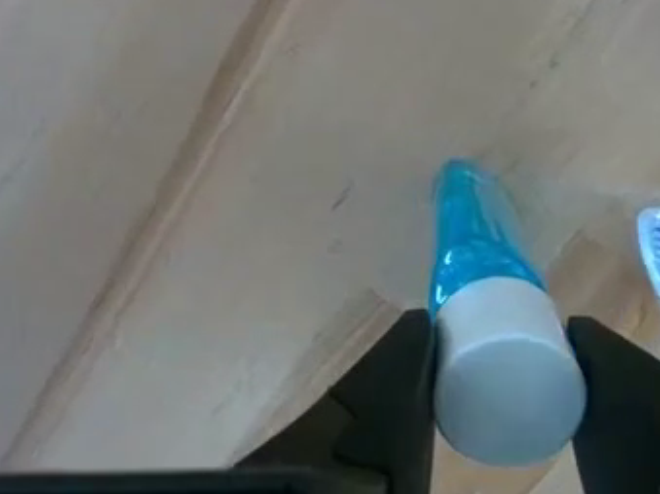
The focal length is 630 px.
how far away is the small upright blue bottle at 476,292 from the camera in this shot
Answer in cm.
10.3cm.
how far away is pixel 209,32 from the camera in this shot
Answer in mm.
189mm.
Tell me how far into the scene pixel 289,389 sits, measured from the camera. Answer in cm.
22.7cm.
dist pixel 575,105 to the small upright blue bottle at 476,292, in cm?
11.2cm.
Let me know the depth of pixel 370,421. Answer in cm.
6.9cm.
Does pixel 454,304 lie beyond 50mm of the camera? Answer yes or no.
Yes.
